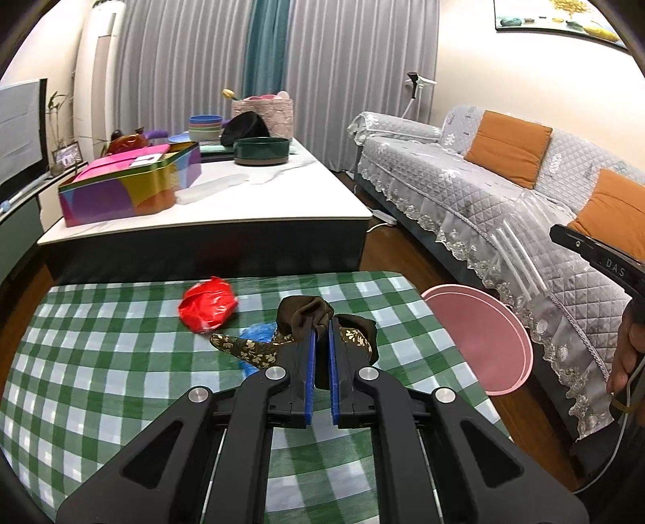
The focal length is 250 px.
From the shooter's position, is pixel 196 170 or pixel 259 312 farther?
pixel 196 170

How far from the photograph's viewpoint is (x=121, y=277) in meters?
0.298

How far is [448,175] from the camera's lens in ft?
2.700

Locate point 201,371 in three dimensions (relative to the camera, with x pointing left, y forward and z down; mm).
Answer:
(130, 225, 117)

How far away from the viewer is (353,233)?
0.354 metres

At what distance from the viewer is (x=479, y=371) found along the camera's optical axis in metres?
0.439

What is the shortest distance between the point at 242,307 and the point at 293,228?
125 mm

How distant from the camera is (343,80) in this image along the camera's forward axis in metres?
1.708

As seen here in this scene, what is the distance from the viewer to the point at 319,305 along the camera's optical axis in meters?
0.131

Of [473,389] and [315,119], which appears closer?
[473,389]

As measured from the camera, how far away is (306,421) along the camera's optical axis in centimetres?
6.5

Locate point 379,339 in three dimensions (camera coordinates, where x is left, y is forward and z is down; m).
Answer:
(-0.069, 0.289, 0.094)

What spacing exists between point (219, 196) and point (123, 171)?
167 mm

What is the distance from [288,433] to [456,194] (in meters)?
0.892

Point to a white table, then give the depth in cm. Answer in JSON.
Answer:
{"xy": [262, 201], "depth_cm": 35.4}

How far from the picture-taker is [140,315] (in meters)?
0.271

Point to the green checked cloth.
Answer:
(100, 362)

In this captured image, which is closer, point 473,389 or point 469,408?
point 469,408

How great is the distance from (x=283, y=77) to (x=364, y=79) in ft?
2.317
